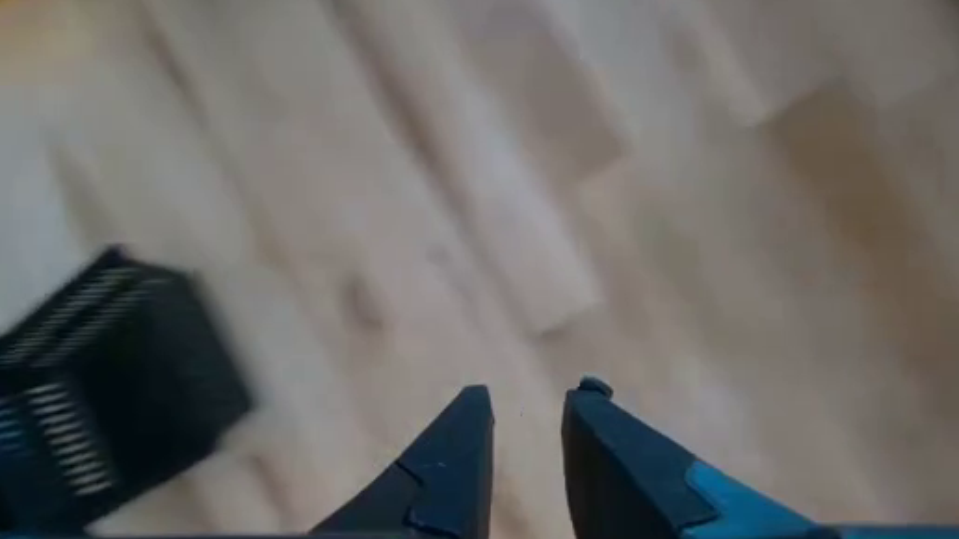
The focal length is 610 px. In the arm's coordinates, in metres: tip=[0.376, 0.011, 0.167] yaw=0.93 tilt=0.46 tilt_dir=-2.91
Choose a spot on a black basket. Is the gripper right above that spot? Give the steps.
Black basket: pixel (103, 391)
Going straight down, the gripper lands at: (634, 325)
Offset right in the image ≈ -0.286 m
Offset up in the image ≈ -0.045 m
Image right, in the arm's axes = (cos(yaw), sin(yaw)) = (cos(0.93), sin(0.93)) = (0.598, 0.802)
Image up, in the arm's axes = (-sin(yaw), cos(yaw)) = (-0.802, 0.598)
Move = offset right × image right + offset up × image up = -0.286 × (0.598, 0.802) + (-0.045) × (-0.802, 0.598) = (-0.135, -0.256) m
Target = tip + move = (0.376, 0.011) + (-0.135, -0.256) = (0.241, -0.245) m
Distance to move = √((-0.135)² + (-0.256)²) = 0.289 m
Lined up (within 0.02 m)? 0.289 ≥ 0.02, so no
